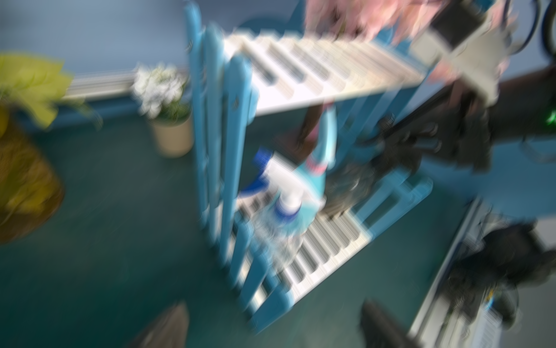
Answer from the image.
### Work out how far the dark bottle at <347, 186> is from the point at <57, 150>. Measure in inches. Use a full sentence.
The distance from the dark bottle at <347, 186> to the point at <57, 150> is 21.0 in.

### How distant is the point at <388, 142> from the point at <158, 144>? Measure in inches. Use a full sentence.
In the real scene, the point at <158, 144> and the point at <388, 142> are separated by 16.5 in, point to point.

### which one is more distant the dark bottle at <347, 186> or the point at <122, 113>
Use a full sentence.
Of the dark bottle at <347, 186> and the point at <122, 113>, the one farther from the camera is the point at <122, 113>.

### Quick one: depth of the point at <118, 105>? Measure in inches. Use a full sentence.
The point at <118, 105> sits 17.9 in from the camera.

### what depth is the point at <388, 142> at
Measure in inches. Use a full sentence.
The image puts the point at <388, 142> at a depth of 11.0 in.

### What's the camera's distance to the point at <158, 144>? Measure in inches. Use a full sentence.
Looking through the camera, the point at <158, 144> is about 16.3 in away.

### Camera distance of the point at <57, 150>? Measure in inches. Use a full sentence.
The z-distance from the camera to the point at <57, 150> is 14.4 in.

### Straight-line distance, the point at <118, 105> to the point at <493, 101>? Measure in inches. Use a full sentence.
The vector from the point at <118, 105> to the point at <493, 101> has a length of 24.5 in.

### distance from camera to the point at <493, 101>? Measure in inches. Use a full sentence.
The point at <493, 101> appears at a camera distance of 7.6 in.

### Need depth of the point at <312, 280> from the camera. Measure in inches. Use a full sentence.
By my estimate, the point at <312, 280> is 13.1 in from the camera.

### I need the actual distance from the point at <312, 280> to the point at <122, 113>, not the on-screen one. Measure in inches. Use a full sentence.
The segment joining the point at <312, 280> and the point at <122, 113> has a length of 20.8 in.

